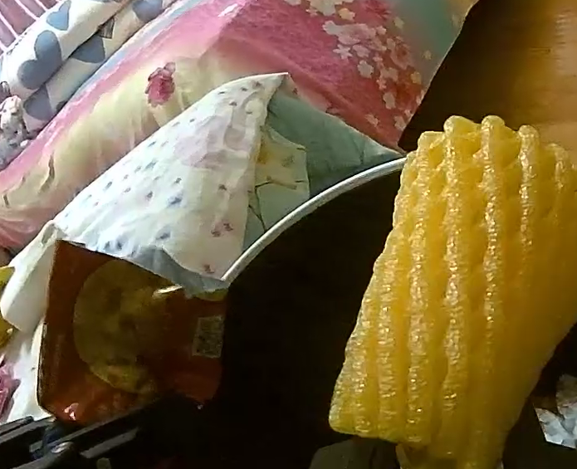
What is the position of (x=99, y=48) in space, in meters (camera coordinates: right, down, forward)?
(-0.698, -0.638, 1.630)

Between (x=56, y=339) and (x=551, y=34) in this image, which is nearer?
(x=56, y=339)

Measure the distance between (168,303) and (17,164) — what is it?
149.7 cm

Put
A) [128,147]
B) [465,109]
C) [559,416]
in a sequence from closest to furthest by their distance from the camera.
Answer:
1. [559,416]
2. [128,147]
3. [465,109]

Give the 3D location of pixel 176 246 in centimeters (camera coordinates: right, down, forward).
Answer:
(-5.8, 0.5, 25.9)

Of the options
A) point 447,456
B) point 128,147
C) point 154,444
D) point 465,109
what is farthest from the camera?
point 465,109

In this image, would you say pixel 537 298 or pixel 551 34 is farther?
pixel 551 34

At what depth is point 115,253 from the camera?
291 mm

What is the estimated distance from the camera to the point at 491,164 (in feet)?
0.321

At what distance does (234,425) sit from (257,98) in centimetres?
25.8

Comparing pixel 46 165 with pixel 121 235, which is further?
pixel 46 165

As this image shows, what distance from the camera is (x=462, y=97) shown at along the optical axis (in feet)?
3.297

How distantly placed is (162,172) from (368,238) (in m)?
0.171

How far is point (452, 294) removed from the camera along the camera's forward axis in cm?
9.2

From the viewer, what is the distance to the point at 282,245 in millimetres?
222

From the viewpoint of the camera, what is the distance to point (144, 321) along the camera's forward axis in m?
0.169

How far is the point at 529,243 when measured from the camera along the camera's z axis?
9.1 cm

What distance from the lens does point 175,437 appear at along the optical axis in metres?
0.158

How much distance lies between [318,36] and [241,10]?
12.3 centimetres

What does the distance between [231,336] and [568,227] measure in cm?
15.4

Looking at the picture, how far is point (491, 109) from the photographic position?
92.6 centimetres

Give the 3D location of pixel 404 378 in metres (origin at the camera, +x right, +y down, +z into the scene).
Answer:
(0.021, 0.026, 0.090)
